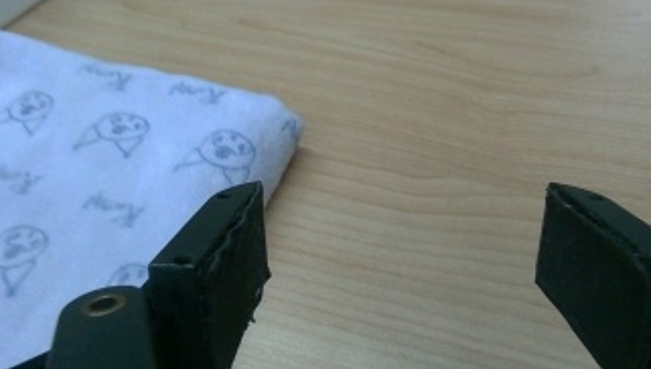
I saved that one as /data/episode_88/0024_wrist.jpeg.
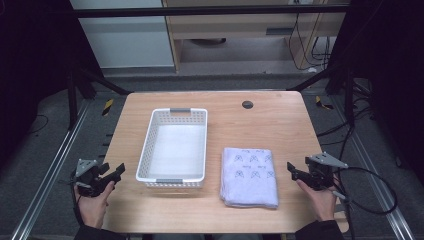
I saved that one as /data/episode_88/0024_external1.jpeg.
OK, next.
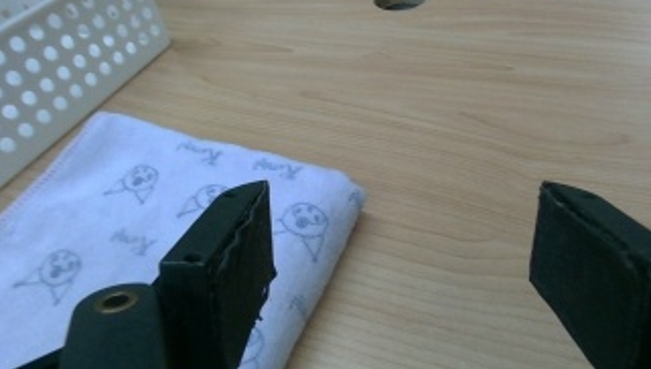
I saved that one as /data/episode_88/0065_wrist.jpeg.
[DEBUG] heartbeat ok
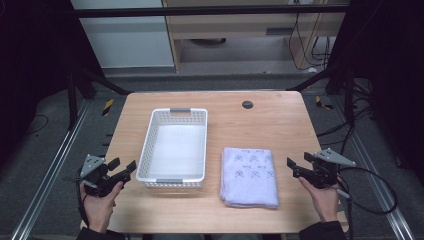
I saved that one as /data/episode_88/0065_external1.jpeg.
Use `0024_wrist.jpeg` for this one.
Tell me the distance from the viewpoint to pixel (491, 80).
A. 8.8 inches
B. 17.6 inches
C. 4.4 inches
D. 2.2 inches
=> A. 8.8 inches
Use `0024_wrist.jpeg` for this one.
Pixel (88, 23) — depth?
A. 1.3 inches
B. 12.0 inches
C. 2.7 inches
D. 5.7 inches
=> B. 12.0 inches
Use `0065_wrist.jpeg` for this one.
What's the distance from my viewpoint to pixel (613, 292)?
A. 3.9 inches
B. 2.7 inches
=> B. 2.7 inches
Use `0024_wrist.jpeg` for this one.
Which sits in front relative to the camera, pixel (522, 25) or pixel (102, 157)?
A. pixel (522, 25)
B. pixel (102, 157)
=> B. pixel (102, 157)
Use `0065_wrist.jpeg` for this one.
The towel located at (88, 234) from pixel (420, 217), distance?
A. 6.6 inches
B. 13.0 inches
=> A. 6.6 inches
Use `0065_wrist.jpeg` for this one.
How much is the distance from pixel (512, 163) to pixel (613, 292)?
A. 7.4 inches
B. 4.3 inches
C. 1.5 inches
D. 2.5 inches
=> A. 7.4 inches
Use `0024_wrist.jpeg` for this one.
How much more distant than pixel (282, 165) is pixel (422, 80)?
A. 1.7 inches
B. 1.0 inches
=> A. 1.7 inches
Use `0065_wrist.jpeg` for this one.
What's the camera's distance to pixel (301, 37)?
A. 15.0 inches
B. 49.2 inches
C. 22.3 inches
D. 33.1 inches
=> A. 15.0 inches
